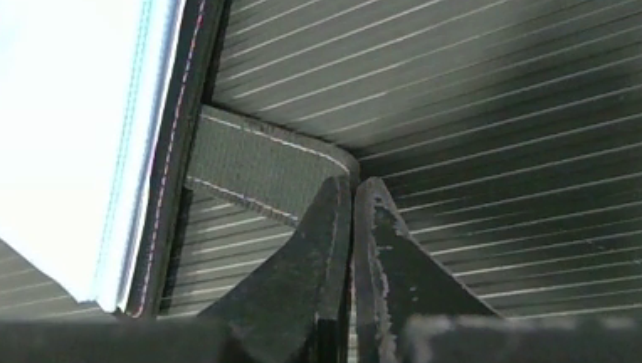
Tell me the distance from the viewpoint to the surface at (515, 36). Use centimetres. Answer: 13.5 cm.
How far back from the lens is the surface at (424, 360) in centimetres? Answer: 3.4 cm.
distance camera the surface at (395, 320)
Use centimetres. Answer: 7.9 cm.
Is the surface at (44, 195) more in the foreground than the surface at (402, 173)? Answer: No.
